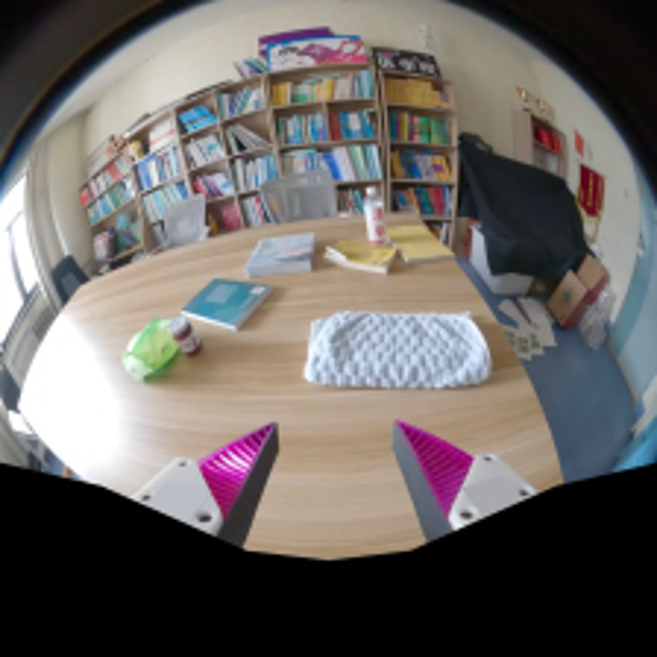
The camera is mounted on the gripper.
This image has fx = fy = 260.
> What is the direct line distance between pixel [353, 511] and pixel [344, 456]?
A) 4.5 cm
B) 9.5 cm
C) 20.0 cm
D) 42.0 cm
B) 9.5 cm
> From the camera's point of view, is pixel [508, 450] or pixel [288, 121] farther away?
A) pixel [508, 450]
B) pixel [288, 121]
B) pixel [288, 121]
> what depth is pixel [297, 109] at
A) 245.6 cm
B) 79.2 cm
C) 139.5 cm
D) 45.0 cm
C) 139.5 cm
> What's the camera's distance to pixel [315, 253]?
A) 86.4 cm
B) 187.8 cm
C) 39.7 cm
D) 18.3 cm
A) 86.4 cm
